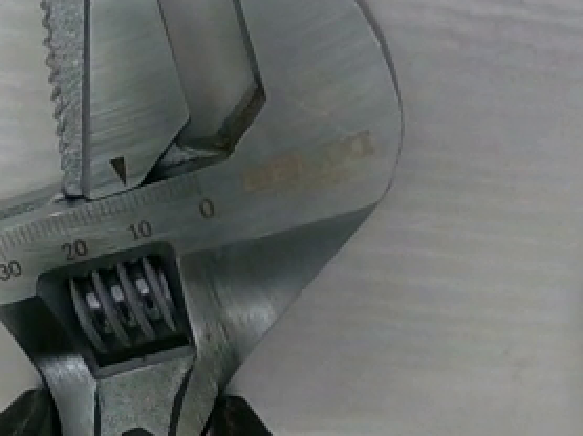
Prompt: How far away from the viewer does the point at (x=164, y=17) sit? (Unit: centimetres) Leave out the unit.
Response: 12.1

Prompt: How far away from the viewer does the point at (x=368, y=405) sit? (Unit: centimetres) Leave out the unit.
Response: 15.0

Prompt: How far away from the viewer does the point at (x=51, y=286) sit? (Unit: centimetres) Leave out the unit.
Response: 11.7

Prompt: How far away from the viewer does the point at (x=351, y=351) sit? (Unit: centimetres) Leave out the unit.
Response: 14.5

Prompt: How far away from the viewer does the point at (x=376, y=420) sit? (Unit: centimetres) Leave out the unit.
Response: 15.1

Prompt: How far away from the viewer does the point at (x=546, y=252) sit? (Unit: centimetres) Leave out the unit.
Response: 14.5

